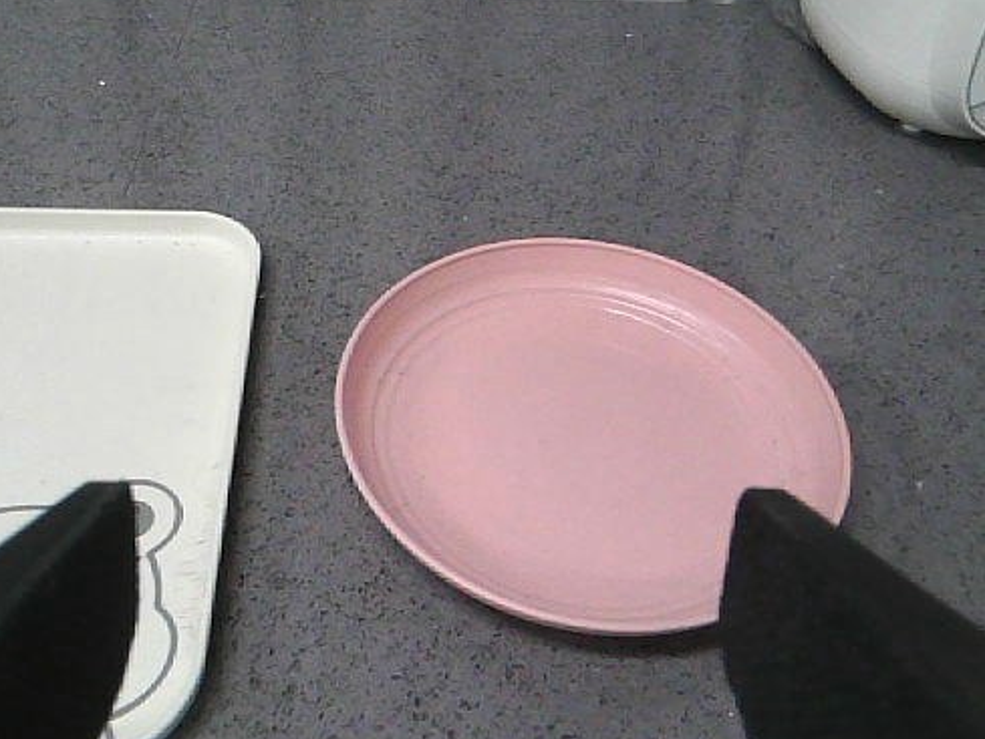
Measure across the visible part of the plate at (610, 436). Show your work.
Actual size ≈ 19.2 cm
Edges: (341, 436), (847, 436)
Apparent size = 847 - 341 = 506 px
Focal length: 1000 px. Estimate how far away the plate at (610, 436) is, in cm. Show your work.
Distance from the camera = focal length × actual size / apparent size = 1000 × 19.2 / 506 = 37.9 cm
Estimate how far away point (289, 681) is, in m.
0.329
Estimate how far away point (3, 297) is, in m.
0.451
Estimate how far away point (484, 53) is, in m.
0.658
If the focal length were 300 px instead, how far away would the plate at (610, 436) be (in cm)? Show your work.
Distance from the camera = focal length × actual size / apparent size = 300 × 19.2 / 506 = 11.4 cm
